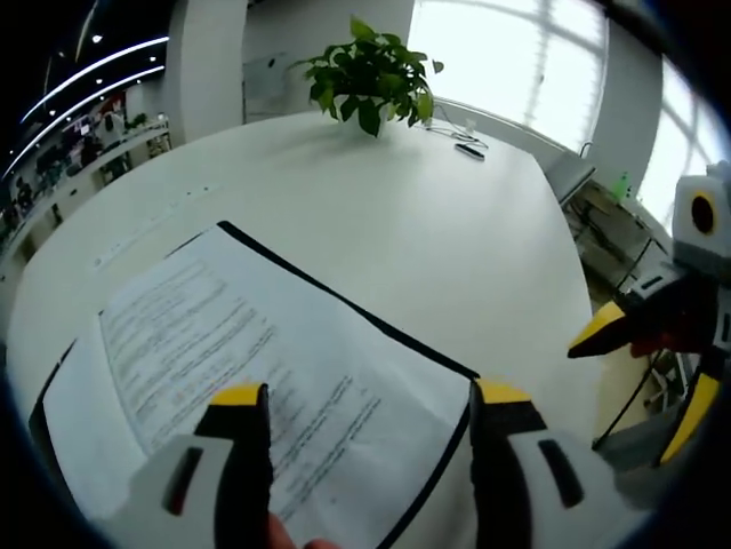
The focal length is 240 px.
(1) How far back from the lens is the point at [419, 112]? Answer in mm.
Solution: 593 mm
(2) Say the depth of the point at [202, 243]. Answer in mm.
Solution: 218 mm
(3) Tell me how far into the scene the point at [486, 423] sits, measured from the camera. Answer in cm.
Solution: 6.3 cm
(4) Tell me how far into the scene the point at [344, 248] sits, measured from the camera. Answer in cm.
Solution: 24.2 cm
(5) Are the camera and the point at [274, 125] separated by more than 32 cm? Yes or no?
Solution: yes
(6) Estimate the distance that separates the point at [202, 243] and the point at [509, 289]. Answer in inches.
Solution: 13.2 in
